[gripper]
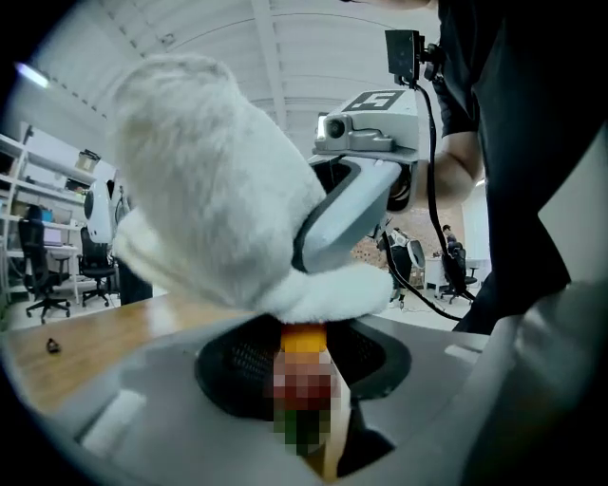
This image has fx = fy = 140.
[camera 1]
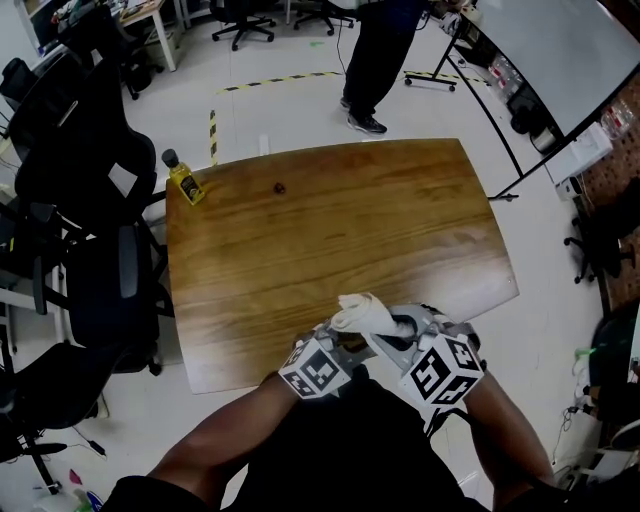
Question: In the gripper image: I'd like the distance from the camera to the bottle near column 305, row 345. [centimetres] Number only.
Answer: 6.4

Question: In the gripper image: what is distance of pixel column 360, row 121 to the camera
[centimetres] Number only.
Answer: 11.8

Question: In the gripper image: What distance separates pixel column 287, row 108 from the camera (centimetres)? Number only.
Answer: 167.4

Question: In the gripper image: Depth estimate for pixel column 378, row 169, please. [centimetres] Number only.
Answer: 10.6

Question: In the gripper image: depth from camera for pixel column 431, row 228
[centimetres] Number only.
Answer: 306.7

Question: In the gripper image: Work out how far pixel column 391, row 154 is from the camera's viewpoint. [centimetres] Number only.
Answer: 11.0

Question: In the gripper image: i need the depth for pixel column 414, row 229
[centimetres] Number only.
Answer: 310.9

